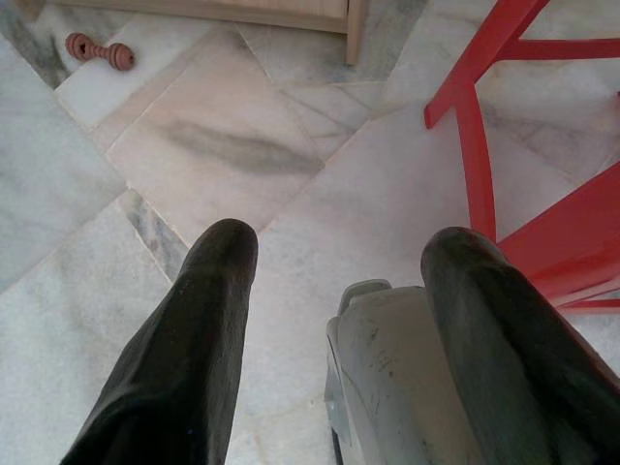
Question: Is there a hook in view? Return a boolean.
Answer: False

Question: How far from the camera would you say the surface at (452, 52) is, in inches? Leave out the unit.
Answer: 24.7

